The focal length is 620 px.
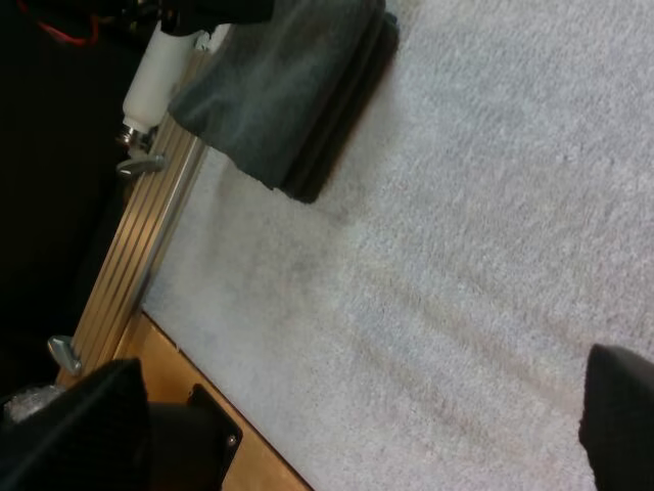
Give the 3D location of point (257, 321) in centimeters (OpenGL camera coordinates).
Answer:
(-6.2, -5.3, -49.8)

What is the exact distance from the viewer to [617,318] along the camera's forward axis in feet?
1.010

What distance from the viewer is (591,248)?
324mm

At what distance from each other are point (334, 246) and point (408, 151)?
8.7cm

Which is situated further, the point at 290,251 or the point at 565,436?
the point at 290,251

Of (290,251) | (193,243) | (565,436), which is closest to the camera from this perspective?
(565,436)

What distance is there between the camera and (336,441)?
415 mm

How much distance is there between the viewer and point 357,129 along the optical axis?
46.6 cm

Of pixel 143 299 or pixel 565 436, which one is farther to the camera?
pixel 143 299

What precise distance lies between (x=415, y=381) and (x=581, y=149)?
164 mm

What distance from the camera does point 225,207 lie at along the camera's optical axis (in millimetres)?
564

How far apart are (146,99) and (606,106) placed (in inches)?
19.28

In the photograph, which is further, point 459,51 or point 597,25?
point 459,51

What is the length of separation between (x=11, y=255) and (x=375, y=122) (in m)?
0.609

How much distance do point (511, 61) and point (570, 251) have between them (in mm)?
129

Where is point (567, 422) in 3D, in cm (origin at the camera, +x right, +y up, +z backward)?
(11.7, -8.4, -31.4)

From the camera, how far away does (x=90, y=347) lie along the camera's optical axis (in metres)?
0.655

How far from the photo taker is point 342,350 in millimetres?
429

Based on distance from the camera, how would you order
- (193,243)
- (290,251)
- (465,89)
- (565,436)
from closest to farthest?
1. (565,436)
2. (465,89)
3. (290,251)
4. (193,243)

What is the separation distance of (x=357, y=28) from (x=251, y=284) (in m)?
0.216

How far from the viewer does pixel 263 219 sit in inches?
20.55

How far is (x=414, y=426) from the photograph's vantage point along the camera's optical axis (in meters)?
0.376

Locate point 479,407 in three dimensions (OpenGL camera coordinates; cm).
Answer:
(8.1, -8.5, -34.8)
